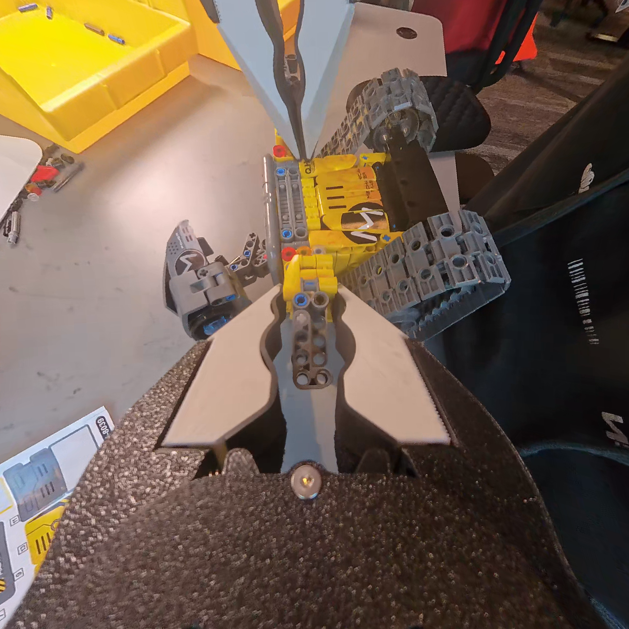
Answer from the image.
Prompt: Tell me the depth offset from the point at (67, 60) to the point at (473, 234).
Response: My estimate is -214 millimetres.

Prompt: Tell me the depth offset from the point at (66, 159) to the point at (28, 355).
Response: My estimate is -69 millimetres.

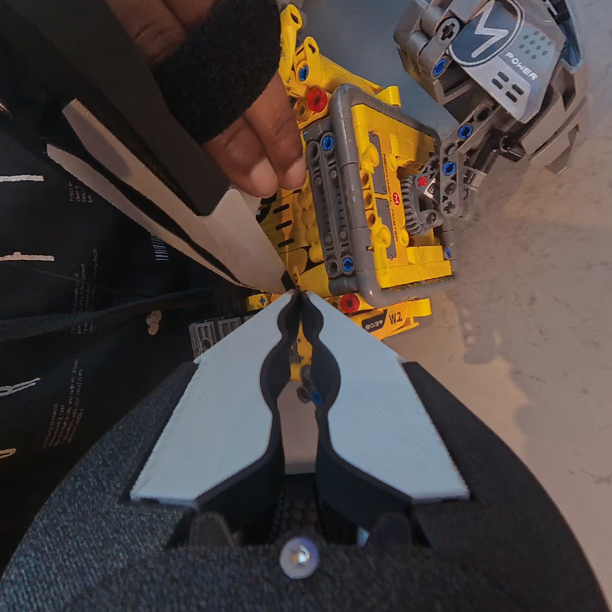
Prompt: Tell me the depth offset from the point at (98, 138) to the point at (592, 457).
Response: My estimate is 79 millimetres.

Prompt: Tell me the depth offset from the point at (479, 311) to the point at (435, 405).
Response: My estimate is -126 millimetres.

